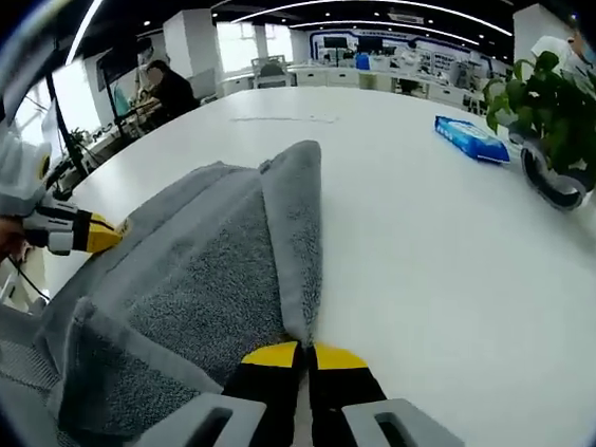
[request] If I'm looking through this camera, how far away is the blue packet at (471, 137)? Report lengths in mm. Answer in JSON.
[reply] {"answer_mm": 293}
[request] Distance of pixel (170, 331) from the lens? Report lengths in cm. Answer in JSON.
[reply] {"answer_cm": 10.4}
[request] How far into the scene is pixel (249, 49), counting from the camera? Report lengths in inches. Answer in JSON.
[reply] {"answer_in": 162.2}
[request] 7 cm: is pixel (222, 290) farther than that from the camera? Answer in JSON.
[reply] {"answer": true}
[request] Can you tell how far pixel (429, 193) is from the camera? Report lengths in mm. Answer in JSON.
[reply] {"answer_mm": 224}
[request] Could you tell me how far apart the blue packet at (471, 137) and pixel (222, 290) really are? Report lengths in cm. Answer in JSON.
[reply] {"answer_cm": 44.8}
